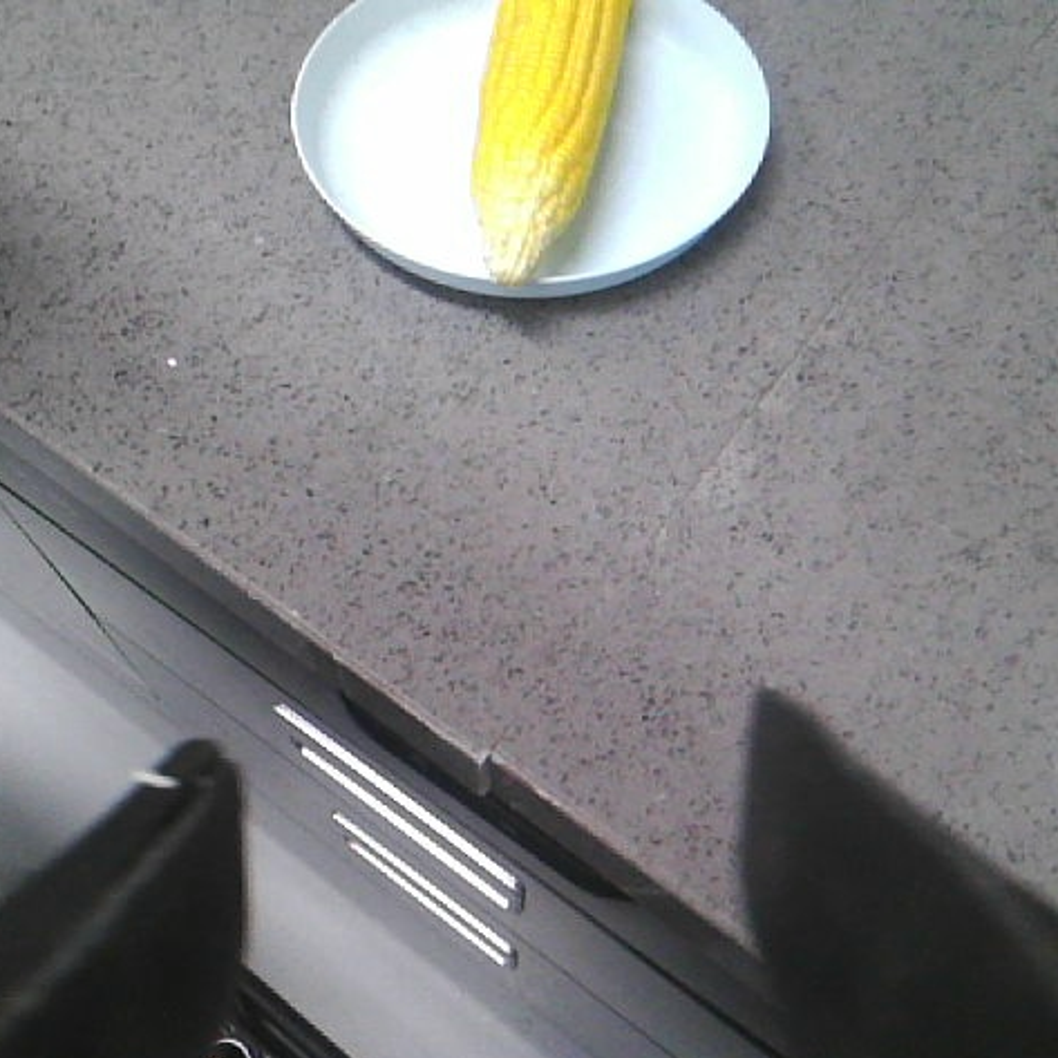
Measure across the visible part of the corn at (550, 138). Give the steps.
Actual span ≈ 4.3 cm
Edges: (480, 124), (598, 148)
Span in the image = √((598 − 480)² + (148 − 124)²) = 120 px
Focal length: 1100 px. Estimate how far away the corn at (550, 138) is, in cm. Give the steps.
Distance from the camera = focal length × actual span ÷ span in the image = 1100 × 4.3 ÷ 120 = 39.4 cm
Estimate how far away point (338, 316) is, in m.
0.40
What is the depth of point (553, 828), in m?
0.33
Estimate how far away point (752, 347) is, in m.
0.39
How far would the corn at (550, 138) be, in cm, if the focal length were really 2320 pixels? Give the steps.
Distance from the camera = focal length × actual span ÷ span in the image = 2320 × 4.3 ÷ 120 = 83.1 cm
